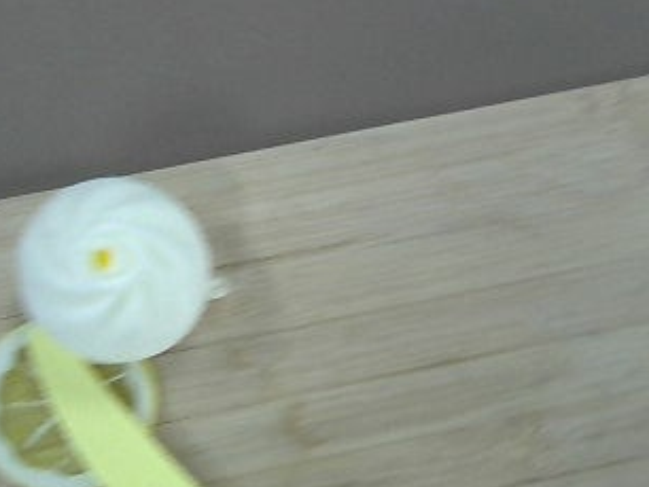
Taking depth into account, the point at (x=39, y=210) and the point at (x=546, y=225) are 17.2cm apart.
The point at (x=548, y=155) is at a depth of 33.8cm.
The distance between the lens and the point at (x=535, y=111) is 34.0cm.
